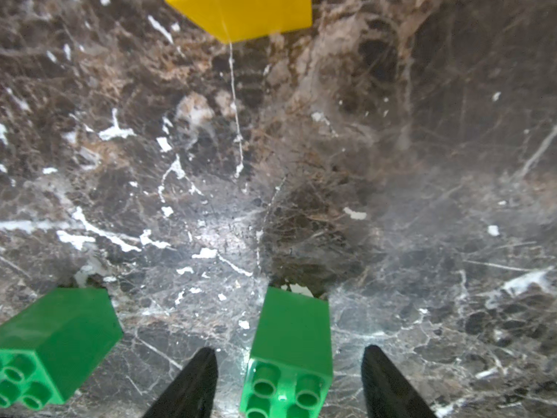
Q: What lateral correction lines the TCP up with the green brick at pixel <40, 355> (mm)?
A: The sideways correction needed to align the end effector with the green brick at pixel <40, 355> is 106 millimetres to the left.
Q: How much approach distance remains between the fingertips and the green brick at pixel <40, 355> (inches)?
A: The forward offset of the green brick at pixel <40, 355> from the gripper's fingertips along the gripper's pointing direction is 0.2 inches.
